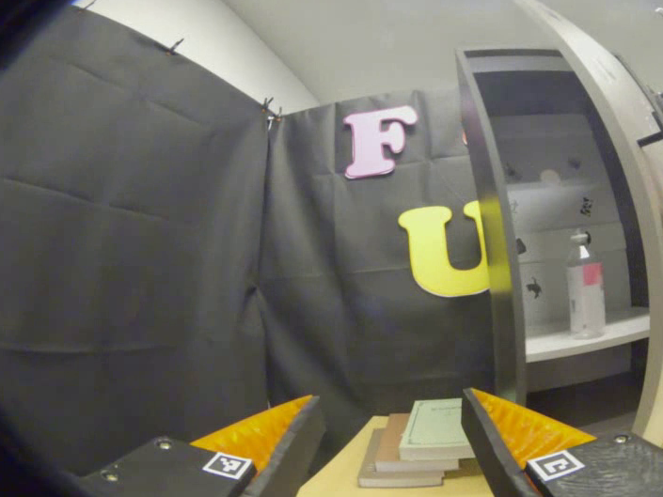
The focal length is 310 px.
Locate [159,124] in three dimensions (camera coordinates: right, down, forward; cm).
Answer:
(-58.0, -43.6, 77.5)

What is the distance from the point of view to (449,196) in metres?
0.910

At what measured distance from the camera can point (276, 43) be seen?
5.834 ft

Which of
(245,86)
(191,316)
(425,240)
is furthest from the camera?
(245,86)

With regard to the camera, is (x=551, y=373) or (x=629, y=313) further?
(x=551, y=373)

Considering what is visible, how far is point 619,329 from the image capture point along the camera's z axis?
326 millimetres

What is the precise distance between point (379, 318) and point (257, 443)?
0.853 m

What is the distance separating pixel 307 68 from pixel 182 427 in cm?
270.2

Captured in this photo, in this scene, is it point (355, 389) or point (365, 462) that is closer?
point (365, 462)

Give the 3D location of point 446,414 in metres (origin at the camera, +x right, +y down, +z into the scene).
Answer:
(0.258, 0.471, 0.595)

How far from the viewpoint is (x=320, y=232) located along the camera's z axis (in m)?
1.054

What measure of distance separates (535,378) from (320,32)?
8.277ft

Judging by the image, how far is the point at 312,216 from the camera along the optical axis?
107.6 centimetres

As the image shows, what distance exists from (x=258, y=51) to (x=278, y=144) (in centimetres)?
122.2

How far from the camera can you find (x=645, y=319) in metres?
0.312

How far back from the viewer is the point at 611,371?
1.469ft

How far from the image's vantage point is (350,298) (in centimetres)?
96.2

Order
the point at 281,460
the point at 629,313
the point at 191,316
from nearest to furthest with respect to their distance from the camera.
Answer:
the point at 281,460 < the point at 629,313 < the point at 191,316

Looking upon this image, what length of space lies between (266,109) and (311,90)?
1415mm

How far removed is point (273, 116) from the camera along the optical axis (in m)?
1.307

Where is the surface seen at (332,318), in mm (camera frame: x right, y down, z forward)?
(-3, 263, 968)

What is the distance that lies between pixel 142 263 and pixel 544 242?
104.2 centimetres

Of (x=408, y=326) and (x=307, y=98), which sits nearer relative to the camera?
(x=408, y=326)
